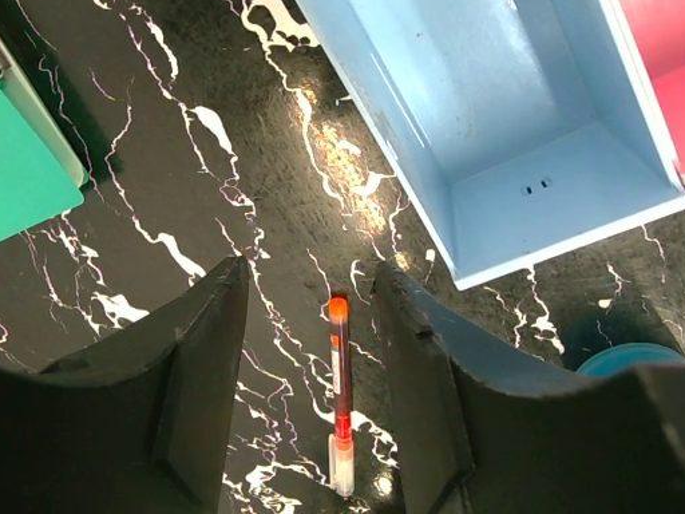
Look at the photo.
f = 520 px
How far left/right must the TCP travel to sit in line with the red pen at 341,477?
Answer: Right: 1.6 centimeters.
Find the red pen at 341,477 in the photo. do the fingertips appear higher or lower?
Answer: Higher.
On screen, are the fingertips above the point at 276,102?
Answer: No.
